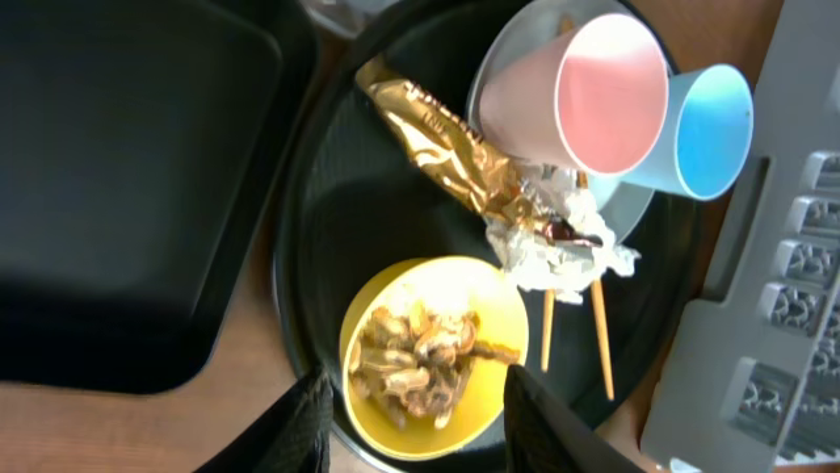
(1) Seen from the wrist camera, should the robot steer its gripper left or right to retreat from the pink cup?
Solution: Left.
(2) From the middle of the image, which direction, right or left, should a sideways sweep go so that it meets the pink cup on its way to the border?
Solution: Right.
